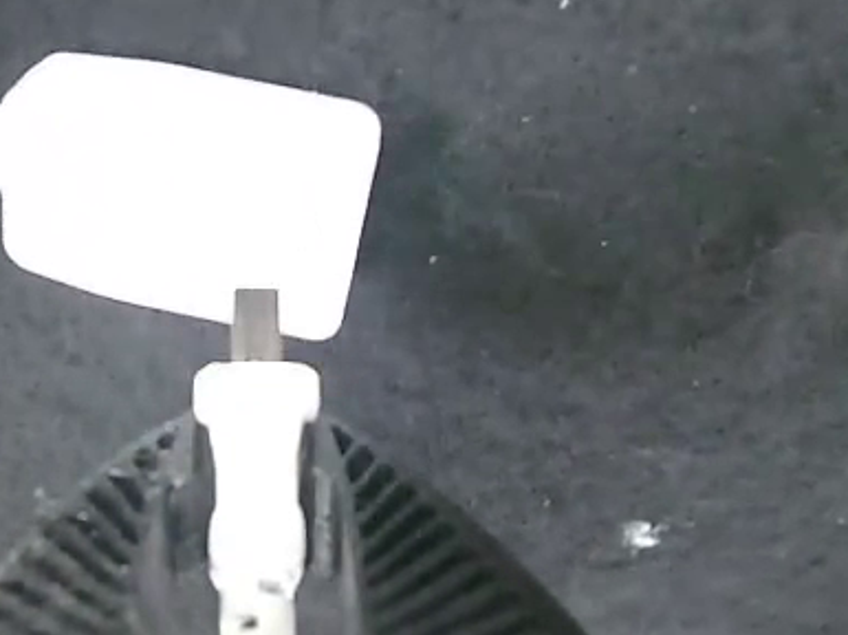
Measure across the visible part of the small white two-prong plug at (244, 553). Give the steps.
Actual size ≈ 1.2 cm
Opposite edges: (208, 553), (307, 553)
Apparent size = 307 - 208 = 99 px
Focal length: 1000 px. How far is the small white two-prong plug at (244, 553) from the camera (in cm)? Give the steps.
Distance from the camera = focal length × actual size / apparent size = 1000 × 1.2 / 99 = 12.1 cm
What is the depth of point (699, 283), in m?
0.152
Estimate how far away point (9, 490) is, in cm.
19.4
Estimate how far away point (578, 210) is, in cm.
14.6
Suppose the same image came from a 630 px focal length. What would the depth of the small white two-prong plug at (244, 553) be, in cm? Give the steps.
Distance from the camera = focal length × actual size / apparent size = 630 × 1.2 / 99 = 7.6 cm
